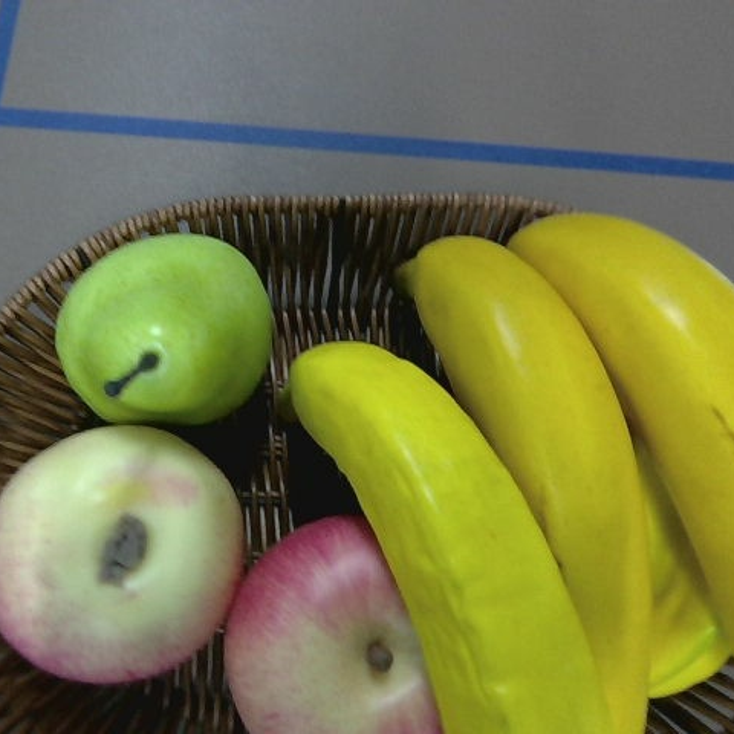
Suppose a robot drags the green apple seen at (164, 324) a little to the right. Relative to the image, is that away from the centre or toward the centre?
Toward the centre.
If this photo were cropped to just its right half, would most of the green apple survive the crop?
No.
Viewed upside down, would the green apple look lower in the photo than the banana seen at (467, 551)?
Yes.
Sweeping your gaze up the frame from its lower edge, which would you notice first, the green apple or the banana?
The banana.
